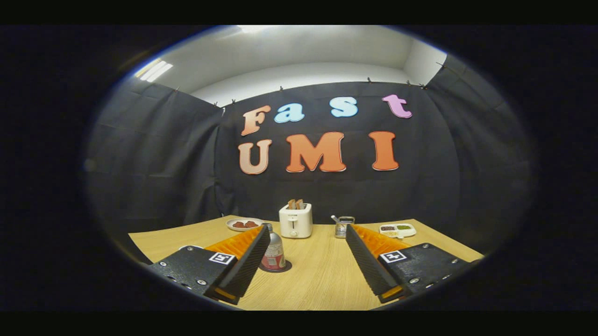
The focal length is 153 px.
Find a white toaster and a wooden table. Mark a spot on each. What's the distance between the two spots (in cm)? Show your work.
White toaster: pixel (296, 220), depth ≈ 66.3 cm
Wooden table: pixel (318, 274), depth ≈ 36.1 cm
Gap in the image plane ≈ 13.0 cm
Depth gap = 66.3 - 36.1 = 30.2 cm
Total distance = sqrt(gap in the image plane^2 + depth gap^2) = sqrt(13.0^2 + 30.2^2) = 32.9 cm
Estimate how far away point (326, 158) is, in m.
1.019
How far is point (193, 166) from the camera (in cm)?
102.7
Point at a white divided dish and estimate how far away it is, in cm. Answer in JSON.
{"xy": [397, 229], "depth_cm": 62.2}
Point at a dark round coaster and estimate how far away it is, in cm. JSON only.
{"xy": [281, 268], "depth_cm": 39.9}
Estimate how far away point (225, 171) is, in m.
1.245
